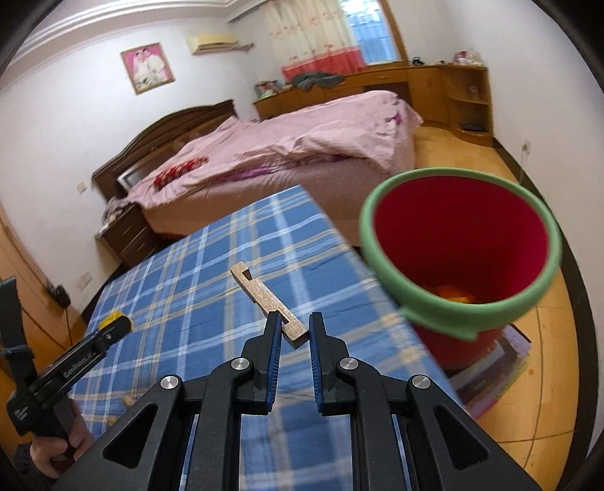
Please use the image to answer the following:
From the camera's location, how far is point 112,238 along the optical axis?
140.1cm

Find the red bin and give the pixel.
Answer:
[458, 302]

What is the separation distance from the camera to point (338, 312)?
0.21m

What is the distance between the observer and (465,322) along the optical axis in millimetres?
148

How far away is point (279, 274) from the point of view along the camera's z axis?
277 mm

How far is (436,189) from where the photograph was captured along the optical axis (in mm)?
292

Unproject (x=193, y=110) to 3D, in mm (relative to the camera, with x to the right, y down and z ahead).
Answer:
(-1212, -1734, 2147)

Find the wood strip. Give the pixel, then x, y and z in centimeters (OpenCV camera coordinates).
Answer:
(264, 298), at (-2.0, 2.5, 14.1)

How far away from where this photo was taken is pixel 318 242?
0.30 metres

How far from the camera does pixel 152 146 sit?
6.012ft

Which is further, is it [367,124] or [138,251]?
[138,251]

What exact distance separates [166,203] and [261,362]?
156.9 centimetres

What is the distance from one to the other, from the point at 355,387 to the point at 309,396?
0.11m

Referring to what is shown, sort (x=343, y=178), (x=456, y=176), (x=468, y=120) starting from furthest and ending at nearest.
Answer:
(x=468, y=120) > (x=343, y=178) > (x=456, y=176)

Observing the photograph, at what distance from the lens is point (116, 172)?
1564mm

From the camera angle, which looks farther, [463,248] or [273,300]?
[463,248]

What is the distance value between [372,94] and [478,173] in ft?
5.93

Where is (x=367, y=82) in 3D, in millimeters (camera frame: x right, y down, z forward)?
(869, -2179, 2199)

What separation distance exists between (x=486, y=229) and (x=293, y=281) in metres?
0.30
